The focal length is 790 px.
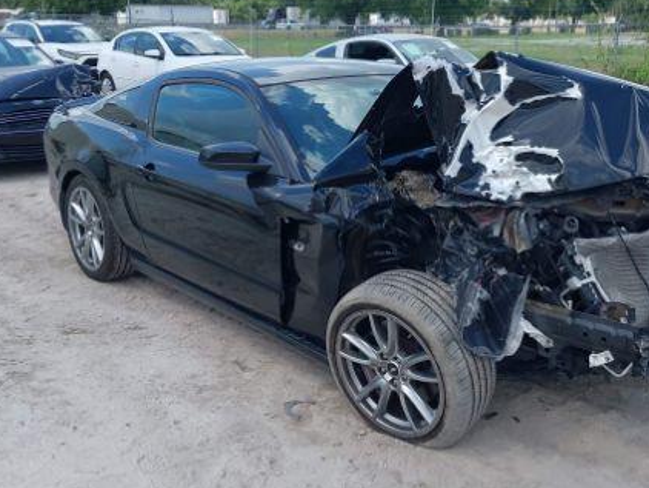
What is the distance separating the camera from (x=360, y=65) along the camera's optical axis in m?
5.01

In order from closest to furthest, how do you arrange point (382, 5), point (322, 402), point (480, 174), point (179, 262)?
point (480, 174), point (322, 402), point (179, 262), point (382, 5)

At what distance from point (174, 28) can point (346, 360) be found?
43.9 feet

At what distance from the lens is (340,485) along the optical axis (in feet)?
10.8

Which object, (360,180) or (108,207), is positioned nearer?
(360,180)

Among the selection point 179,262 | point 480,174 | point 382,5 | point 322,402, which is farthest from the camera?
point 382,5

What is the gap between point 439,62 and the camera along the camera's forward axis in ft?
11.8

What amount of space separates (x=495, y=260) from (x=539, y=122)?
2.12 ft

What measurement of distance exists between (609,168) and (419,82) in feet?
3.08

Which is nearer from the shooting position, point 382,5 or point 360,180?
point 360,180

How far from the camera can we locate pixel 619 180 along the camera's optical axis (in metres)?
3.31

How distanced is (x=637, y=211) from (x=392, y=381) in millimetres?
1470

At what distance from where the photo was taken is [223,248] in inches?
171

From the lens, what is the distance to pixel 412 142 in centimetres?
401

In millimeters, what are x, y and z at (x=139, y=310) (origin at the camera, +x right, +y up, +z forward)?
(-1190, -425, 5232)

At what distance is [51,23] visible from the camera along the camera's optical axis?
19.8 metres

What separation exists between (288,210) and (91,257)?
2.38 metres

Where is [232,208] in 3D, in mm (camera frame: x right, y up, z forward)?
(-477, 186, 4201)

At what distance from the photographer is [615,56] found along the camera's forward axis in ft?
59.6

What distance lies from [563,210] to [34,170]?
7883mm

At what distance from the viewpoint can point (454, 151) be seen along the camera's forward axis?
135 inches

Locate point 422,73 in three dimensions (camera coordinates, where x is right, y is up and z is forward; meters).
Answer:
(0.45, 0.78, 3.59)
